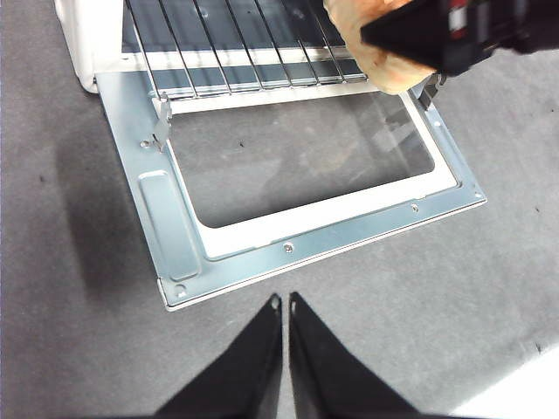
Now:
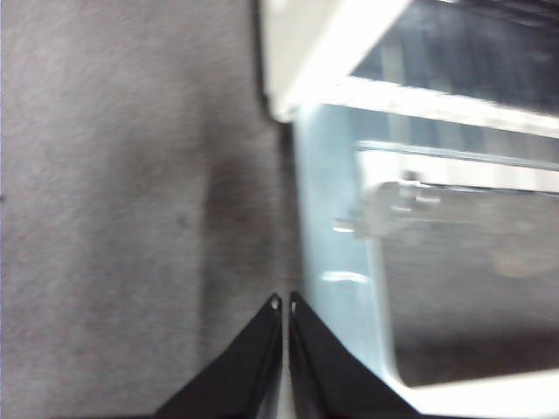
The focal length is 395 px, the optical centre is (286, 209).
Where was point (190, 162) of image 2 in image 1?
[39, 139]
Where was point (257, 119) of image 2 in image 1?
[83, 100]
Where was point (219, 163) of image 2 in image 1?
[61, 135]
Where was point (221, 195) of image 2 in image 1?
[68, 156]
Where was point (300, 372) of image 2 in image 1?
on the gripper
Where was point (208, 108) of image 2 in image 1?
[43, 101]
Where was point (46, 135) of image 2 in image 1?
out of view
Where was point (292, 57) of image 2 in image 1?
[78, 47]
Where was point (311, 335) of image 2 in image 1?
on the gripper
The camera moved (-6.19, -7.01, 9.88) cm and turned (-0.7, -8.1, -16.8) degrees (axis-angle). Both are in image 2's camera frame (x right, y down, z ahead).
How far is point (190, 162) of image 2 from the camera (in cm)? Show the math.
Same point in image 1: (39, 139)
Lens distortion: small
Without the rotation = (39, 139) rotated by (0.7, 8.1, 16.8) degrees = (138, 83)
Shift in y = 83 − 162 = -79 px
Pixels from centre = 83 − 209 = -126 px
Depth = (focal length × move down − pixels from centre × move ahead) ÷ shift = (395 × (-7.01) − (-126) × 9.88) ÷ (-79) = (-2768.95 − (-1244.88)) ÷ (-79) = -1524.07 ÷ (-79) = 19.3 cm
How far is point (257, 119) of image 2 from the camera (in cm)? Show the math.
Same point in image 1: (83, 100)
Lens distortion: small
Without the rotation = (83, 100) rotated by (0.7, 8.1, 16.8) degrees = (186, 57)
Shift in x = 186 − 257 = -71 px
Pixels from centre = 186 − 286 = -100 px
Depth = (focal length × move right − pixels from centre × move ahead) ÷ shift = (395 × (-6.19) − (-100) × 9.88) ÷ (-71) = (-2445.05 − (-988)) ÷ (-71) = -1457.05 ÷ (-71) = 20.5 cm
